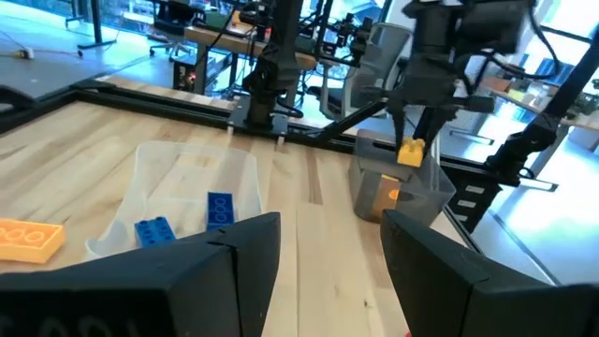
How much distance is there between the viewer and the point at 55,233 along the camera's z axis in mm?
296

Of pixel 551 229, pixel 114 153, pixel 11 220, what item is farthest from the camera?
pixel 551 229

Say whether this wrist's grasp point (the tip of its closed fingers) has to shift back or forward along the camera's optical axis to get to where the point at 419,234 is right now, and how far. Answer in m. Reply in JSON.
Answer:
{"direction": "back", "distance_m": 0.027}

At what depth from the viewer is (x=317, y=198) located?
499mm

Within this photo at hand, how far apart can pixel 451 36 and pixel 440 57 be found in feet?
0.10

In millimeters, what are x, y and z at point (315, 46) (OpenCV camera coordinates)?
(88, -830, 2005)

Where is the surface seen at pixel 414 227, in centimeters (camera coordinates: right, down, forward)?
(3.2, 1.6, 8.7)

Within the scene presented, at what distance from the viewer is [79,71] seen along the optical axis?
283.6cm

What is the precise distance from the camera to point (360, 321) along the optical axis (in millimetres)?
316

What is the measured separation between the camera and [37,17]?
386.6 centimetres

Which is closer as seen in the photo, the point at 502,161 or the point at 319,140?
the point at 319,140

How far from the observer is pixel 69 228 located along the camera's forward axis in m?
0.33

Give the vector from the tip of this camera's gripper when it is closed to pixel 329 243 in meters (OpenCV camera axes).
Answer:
(0.027, 0.079, 0.302)

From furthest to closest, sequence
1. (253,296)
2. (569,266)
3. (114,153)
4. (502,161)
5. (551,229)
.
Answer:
(551,229) → (569,266) → (502,161) → (114,153) → (253,296)

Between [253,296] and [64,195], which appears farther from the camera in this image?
[64,195]

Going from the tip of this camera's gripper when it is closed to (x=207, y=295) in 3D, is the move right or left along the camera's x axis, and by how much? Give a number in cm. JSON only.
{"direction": "left", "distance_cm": 2.5}

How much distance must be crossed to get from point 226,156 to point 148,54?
3869 millimetres

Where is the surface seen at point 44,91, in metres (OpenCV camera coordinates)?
(-2.035, -0.633, 2.363)

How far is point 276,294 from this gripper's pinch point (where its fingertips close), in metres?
0.24

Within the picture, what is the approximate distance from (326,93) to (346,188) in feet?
6.04

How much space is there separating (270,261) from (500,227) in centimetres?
275.9

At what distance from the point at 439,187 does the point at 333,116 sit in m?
1.78

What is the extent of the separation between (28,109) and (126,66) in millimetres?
3162

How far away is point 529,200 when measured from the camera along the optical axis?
289.7cm

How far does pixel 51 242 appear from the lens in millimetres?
291

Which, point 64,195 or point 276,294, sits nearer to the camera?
point 276,294

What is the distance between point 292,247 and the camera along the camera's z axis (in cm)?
38.8
